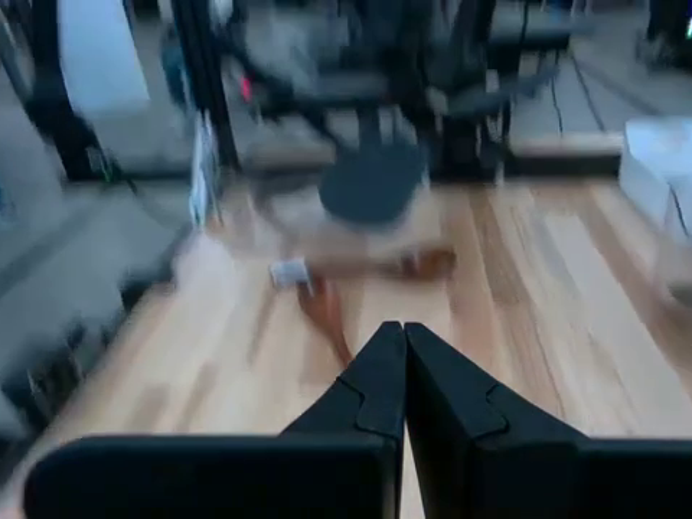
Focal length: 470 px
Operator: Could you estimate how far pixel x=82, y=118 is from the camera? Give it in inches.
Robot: Roughly 29 inches.
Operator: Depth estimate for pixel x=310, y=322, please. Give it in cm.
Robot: Close to 46 centimetres.
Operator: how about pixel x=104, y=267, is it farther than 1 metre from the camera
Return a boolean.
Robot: true
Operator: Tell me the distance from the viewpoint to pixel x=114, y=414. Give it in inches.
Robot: Pixel x=114, y=414 sits about 15 inches away.
